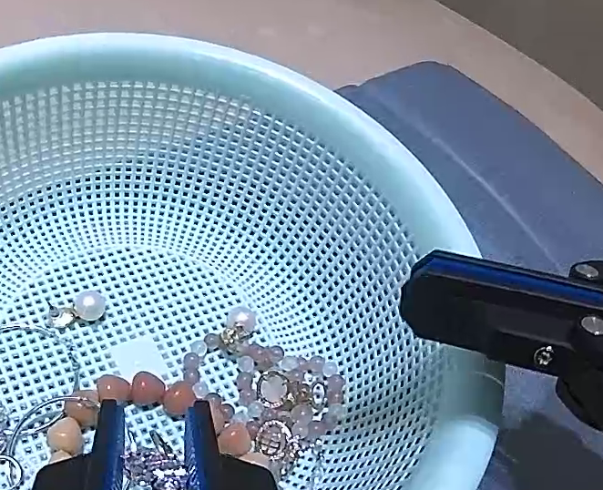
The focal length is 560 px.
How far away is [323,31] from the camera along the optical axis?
1.498 feet

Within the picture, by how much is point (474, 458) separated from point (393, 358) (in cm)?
6.3

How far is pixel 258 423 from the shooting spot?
0.635 ft

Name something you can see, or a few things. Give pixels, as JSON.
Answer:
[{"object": "pink bead bracelet", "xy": [287, 385]}, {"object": "orange bead bracelet", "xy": [148, 385]}]

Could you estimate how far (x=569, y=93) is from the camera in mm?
593

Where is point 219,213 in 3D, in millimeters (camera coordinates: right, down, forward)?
(-36, -14, 243)

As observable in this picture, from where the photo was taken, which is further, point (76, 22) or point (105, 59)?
point (76, 22)

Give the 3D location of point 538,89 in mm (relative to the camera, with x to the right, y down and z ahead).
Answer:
(264, -164, 553)

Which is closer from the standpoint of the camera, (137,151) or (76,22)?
(137,151)

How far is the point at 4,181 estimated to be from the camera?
0.194 metres

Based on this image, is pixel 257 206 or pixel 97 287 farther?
pixel 257 206

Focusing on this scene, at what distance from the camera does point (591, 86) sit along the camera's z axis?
0.967m

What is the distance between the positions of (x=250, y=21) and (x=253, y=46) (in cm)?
4.9

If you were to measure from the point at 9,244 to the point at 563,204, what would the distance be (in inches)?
14.12

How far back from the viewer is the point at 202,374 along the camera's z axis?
0.665ft

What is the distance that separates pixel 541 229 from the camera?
34.7 centimetres

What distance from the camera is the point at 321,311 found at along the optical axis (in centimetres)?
22.9

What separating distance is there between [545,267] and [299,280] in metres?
0.176
